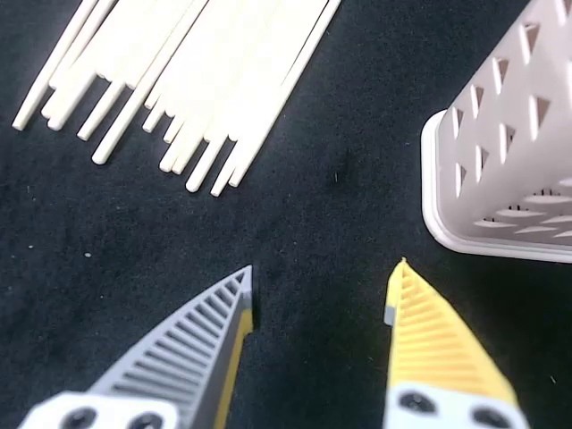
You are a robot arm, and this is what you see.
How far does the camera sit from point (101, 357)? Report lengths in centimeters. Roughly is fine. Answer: 16 cm
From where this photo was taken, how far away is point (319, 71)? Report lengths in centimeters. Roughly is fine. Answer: 21 cm
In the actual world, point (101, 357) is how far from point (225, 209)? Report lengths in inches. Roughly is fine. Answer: 3 in
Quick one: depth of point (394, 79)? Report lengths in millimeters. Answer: 208 mm
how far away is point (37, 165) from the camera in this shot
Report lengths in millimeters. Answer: 183 mm
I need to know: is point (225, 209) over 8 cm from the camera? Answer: yes
